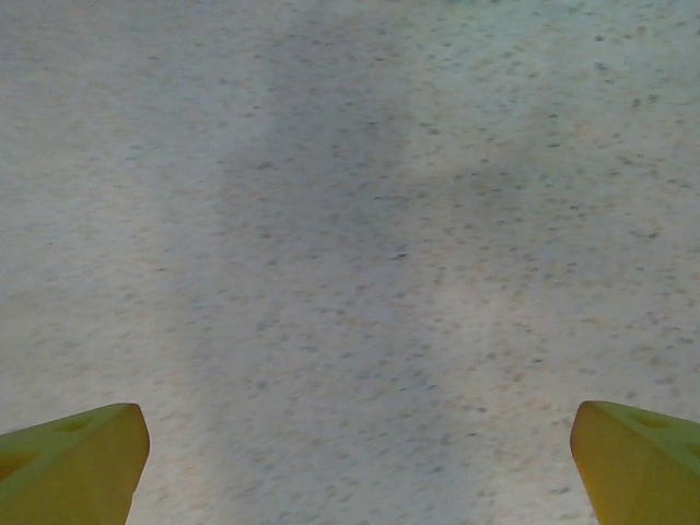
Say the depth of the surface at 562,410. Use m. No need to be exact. 0.18 m
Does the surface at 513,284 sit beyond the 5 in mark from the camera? Yes
